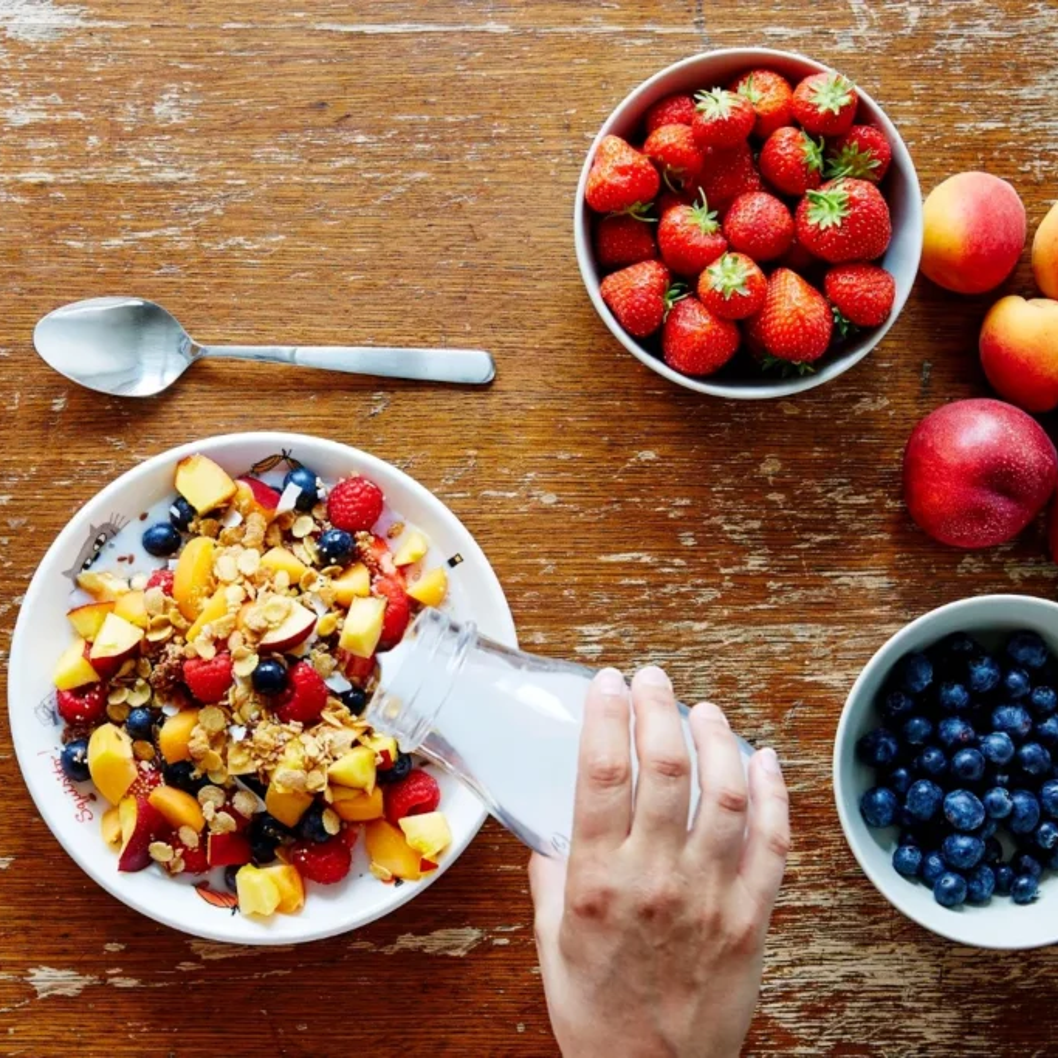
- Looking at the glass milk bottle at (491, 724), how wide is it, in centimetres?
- about 5.2 centimetres
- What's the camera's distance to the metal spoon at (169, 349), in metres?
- about 0.738 metres
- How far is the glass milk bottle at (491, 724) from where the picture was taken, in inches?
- about 24.9 inches
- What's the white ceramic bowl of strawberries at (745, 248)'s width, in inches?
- about 5.5 inches
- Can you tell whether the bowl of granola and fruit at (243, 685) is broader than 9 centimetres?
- yes
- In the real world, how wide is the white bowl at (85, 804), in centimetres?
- about 20.4 centimetres
